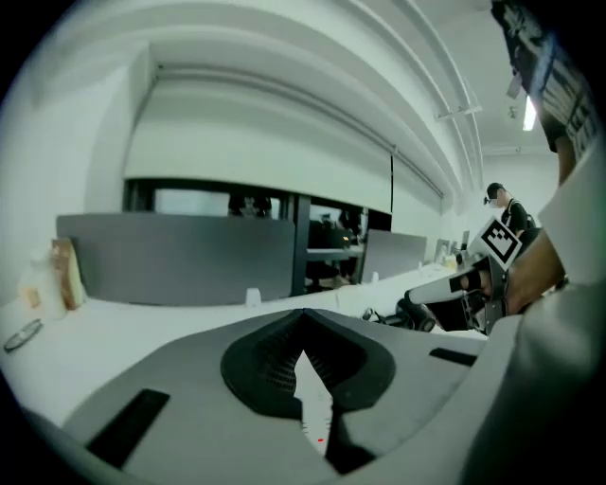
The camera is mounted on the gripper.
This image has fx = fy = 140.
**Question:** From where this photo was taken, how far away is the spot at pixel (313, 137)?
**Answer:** Somewhere near 28.4 inches.

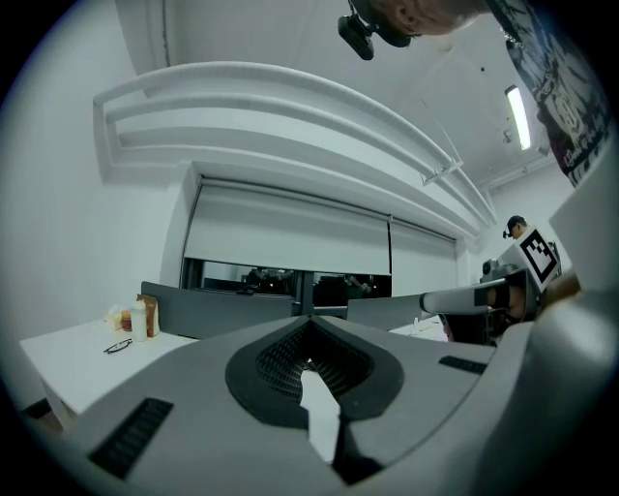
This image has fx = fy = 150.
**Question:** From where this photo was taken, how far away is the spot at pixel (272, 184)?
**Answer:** Somewhere near 41.2 inches.

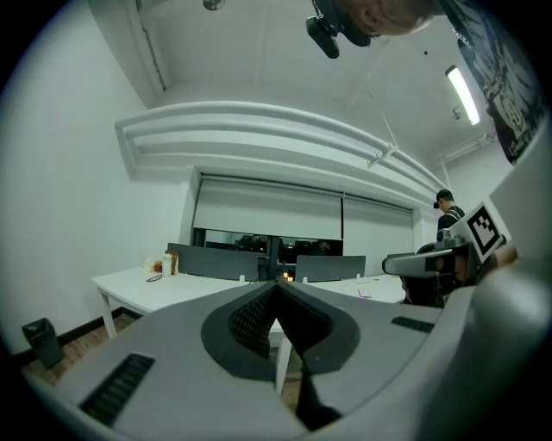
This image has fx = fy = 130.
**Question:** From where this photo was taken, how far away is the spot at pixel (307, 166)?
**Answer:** Somewhere near 54.0 inches.

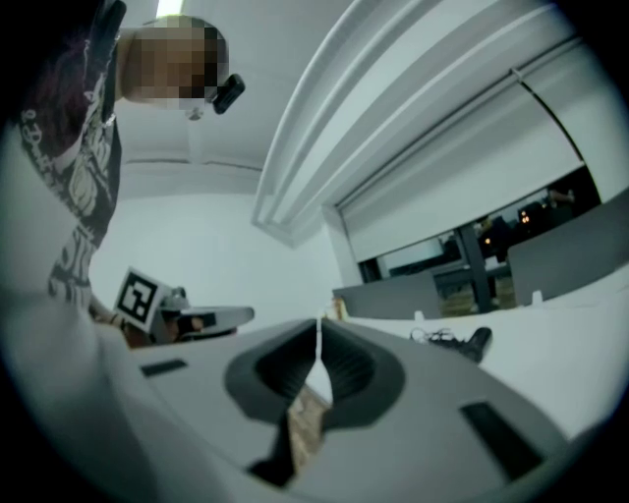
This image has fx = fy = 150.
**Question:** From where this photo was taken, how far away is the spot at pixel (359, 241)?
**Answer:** Somewhere near 52.3 inches.

